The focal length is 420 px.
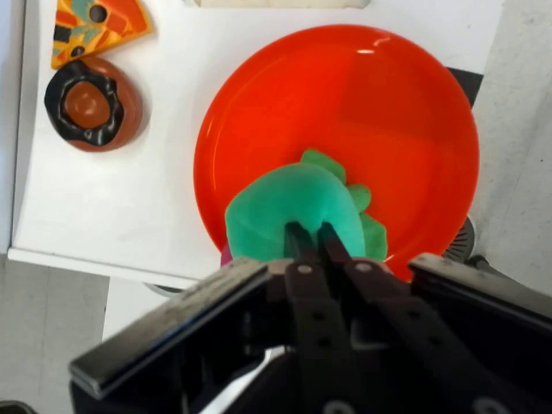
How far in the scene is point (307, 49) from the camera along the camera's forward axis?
0.268m

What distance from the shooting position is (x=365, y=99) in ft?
0.926

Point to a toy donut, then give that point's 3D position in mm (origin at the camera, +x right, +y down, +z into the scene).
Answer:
(93, 106), at (-112, -62, 251)

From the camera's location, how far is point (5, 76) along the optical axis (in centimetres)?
25.1

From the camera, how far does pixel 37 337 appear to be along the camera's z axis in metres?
1.183

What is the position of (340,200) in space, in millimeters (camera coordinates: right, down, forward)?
(26, -2, 171)

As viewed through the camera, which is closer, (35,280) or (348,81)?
(348,81)

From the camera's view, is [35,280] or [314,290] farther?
[35,280]

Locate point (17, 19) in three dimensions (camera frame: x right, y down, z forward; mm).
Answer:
(-161, -117, 250)

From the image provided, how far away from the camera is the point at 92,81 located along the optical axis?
0.247 m

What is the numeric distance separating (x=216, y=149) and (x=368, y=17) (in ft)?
0.420

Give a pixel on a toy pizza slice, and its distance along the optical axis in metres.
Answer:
[99,26], 0.247 metres

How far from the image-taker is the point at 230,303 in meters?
0.108

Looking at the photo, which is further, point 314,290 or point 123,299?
point 123,299

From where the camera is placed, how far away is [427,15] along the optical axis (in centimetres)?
27.7

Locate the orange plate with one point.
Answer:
(360, 92)

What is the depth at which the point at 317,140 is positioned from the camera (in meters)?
0.287

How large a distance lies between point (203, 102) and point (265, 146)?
51mm

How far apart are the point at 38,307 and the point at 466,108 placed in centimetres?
124.6

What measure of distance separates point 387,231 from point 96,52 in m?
0.227
